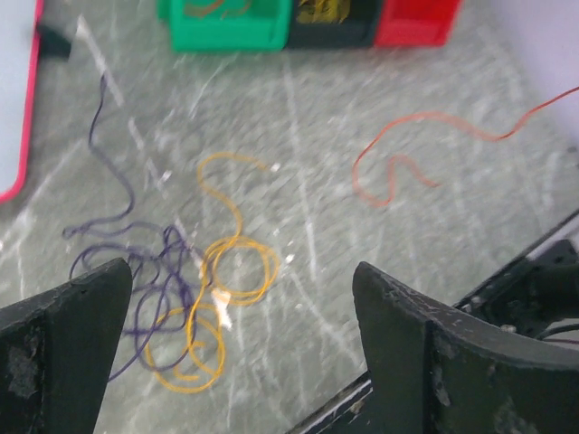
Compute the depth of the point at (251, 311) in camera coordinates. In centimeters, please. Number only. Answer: 35.7
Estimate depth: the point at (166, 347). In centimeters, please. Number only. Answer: 31.9
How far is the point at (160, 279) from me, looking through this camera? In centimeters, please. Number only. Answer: 33.0
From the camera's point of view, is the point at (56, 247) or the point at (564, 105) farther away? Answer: point at (564, 105)
